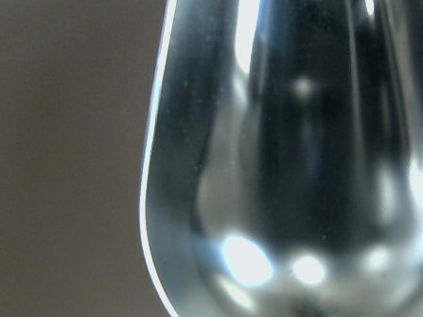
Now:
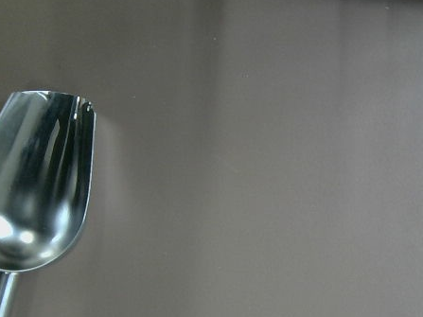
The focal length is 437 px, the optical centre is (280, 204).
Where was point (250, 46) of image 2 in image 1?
out of view
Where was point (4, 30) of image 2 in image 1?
out of view
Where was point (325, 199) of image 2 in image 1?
out of view
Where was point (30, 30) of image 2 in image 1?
out of view
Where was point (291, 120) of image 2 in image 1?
out of view
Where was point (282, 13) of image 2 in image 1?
out of view
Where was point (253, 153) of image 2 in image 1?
out of view
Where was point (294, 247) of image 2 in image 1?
out of view
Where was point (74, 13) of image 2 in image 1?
out of view
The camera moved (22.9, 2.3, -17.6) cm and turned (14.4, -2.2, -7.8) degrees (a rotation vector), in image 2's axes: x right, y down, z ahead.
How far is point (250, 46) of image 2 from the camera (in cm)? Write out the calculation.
Match in image 1: out of view, so can't triangulate
Depth ≈ 37.1 cm
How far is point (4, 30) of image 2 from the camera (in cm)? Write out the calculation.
Match in image 1: out of view, so can't triangulate
Depth ≈ 36.6 cm
